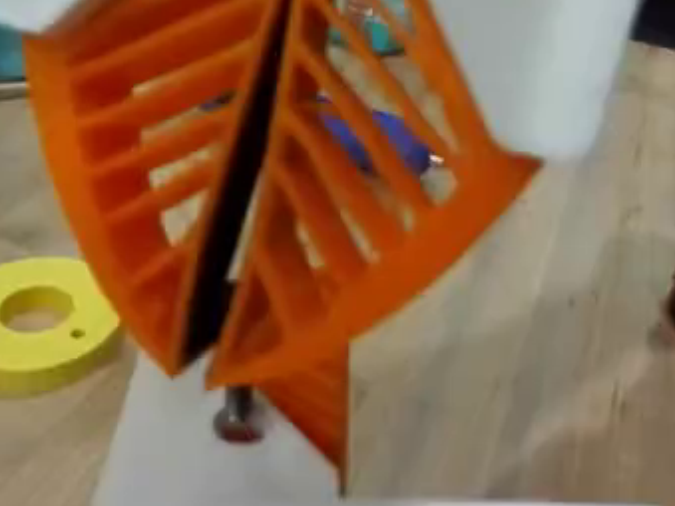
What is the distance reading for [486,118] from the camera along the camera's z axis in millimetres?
111

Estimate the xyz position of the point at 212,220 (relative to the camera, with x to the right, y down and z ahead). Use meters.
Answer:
(-0.023, -0.006, 0.133)

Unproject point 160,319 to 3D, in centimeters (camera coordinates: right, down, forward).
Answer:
(-3.5, 1.3, 14.1)

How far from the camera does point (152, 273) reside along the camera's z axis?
0.461 ft

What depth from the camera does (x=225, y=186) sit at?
0.131 meters

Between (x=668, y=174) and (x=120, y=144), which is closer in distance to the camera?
(x=120, y=144)

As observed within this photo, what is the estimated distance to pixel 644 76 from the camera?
31.87 inches

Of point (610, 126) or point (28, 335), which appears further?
point (610, 126)

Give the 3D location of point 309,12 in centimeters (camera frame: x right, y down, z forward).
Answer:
(-0.5, -4.1, 12.3)

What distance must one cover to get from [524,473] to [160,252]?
26.2 cm

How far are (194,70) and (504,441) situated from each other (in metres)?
0.288

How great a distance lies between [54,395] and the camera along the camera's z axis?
1.163 ft

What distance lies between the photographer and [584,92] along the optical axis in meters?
0.106

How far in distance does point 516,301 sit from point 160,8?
0.363m

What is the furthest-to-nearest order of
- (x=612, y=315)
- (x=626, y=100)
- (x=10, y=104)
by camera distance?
(x=626, y=100) > (x=10, y=104) > (x=612, y=315)

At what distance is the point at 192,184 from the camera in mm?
135

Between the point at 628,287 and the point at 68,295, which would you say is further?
the point at 628,287

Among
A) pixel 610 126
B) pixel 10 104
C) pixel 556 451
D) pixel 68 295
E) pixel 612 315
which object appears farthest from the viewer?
pixel 610 126

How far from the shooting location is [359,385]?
38.3 centimetres

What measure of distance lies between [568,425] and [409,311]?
110 mm

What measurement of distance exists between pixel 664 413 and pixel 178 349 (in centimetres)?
33.4

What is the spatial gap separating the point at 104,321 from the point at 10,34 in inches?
13.49

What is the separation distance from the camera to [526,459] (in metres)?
0.357
